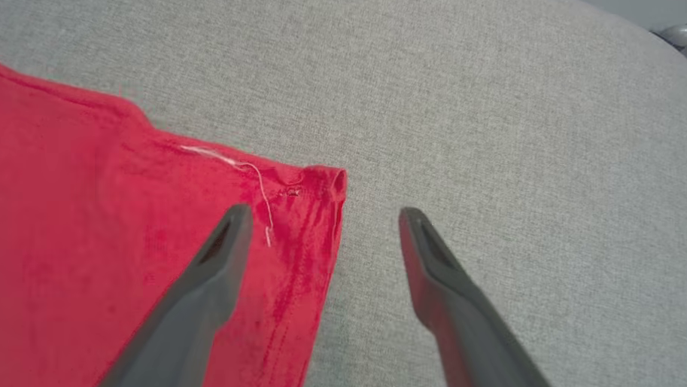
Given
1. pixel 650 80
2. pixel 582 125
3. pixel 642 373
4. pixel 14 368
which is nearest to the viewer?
pixel 14 368

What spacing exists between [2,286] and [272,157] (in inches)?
5.29

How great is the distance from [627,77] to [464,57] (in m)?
0.132

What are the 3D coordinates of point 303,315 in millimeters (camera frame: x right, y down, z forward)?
(-19, 57, 173)

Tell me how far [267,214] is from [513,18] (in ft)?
0.732

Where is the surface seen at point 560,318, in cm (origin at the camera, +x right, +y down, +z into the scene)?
(11.6, 6.7, 21.0)

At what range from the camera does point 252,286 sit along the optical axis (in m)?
0.171

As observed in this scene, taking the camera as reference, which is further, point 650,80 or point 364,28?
point 650,80

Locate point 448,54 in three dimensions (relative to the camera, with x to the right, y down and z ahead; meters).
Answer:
(0.066, -0.088, 0.237)

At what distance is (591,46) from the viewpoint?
27.5 centimetres

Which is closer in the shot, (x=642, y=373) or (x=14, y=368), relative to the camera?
(x=14, y=368)

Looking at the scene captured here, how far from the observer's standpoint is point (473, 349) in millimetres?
69

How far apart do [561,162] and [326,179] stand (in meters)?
0.151

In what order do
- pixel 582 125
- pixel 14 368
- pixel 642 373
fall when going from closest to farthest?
pixel 14 368, pixel 642 373, pixel 582 125

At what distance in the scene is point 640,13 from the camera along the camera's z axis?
0.482m

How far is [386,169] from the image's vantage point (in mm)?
204

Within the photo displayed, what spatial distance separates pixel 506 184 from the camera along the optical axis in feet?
0.725

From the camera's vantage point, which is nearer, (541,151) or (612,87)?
(541,151)

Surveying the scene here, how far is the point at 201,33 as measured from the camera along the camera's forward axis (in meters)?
0.199

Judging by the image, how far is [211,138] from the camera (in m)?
0.185

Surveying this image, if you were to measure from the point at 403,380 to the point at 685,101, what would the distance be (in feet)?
0.993

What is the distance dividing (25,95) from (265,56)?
12.3 centimetres

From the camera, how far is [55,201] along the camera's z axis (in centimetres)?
15.7
